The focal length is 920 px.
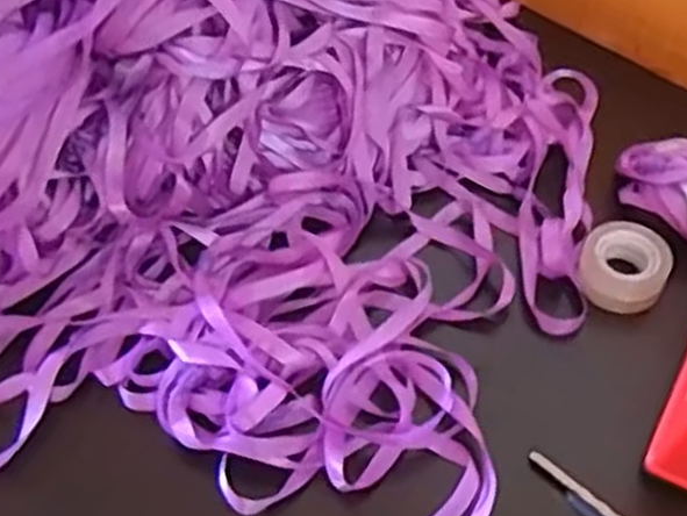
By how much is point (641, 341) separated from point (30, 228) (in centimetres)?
34.3

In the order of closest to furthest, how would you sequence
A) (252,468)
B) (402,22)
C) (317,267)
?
(252,468) < (317,267) < (402,22)

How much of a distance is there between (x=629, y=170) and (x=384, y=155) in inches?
5.76

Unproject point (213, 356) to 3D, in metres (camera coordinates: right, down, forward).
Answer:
(-0.066, 0.050, 0.464)

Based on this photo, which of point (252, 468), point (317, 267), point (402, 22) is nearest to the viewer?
point (252, 468)

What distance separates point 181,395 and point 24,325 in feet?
0.353

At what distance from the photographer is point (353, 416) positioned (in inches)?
18.35

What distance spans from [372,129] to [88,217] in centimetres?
17.4

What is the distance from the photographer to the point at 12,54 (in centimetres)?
45.9

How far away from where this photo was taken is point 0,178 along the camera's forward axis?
460mm

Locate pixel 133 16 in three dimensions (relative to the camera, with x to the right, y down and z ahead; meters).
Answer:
(-0.109, -0.125, 0.480)

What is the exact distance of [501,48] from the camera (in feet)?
2.069

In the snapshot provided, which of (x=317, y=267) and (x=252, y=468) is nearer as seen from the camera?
(x=252, y=468)

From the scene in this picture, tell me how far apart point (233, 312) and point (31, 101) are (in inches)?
5.74

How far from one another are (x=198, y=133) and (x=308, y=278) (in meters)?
0.102

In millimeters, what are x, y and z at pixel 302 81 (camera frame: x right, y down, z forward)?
(-24, -103, 537)

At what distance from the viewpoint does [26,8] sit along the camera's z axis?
465mm

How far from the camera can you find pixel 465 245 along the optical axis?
53.8 cm

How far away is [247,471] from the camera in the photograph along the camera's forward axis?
17.32 inches

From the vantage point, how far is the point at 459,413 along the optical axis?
45.7 cm

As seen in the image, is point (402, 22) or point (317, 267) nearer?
point (317, 267)

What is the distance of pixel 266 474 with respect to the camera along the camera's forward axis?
0.441 meters
